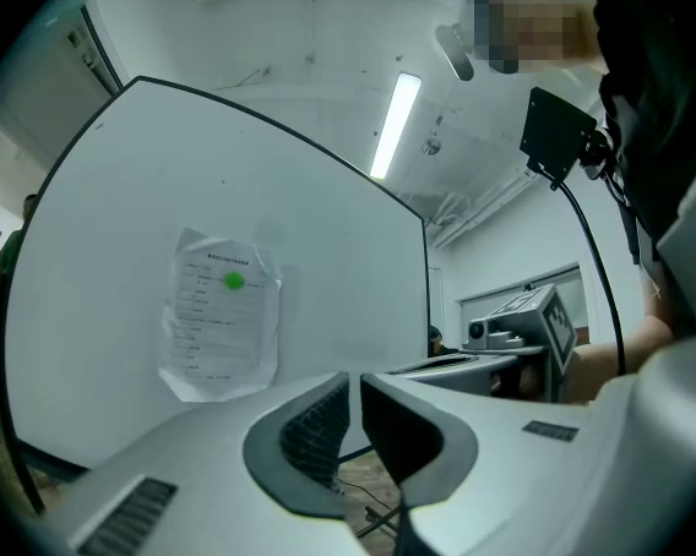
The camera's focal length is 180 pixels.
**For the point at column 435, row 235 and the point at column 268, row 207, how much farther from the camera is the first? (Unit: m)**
2.832 m

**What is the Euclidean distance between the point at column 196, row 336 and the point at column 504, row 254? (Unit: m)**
3.192 m

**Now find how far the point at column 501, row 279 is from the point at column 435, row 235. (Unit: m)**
1.426 m

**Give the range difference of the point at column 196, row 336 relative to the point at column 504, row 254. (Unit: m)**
-1.924 m

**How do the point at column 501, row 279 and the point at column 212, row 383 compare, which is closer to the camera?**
The point at column 212, row 383

